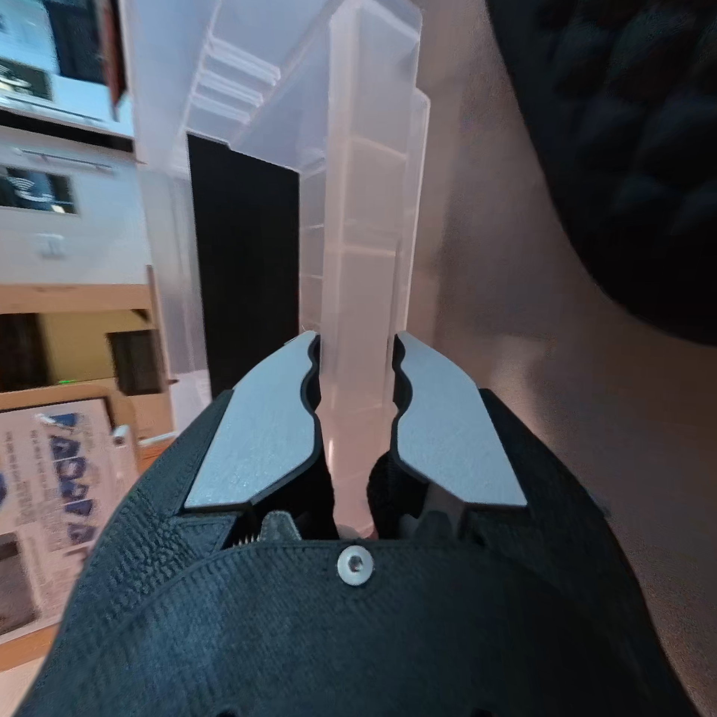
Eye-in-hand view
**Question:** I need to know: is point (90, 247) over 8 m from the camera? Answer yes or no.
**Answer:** No

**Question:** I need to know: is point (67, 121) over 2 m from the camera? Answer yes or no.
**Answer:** Yes

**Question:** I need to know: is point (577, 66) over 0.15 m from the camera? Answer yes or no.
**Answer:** No

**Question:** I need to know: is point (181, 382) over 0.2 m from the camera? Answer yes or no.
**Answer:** Yes

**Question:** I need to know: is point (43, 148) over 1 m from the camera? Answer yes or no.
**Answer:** Yes

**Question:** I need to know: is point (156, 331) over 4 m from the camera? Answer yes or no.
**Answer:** No

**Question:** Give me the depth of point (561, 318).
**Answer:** ~0.11 m

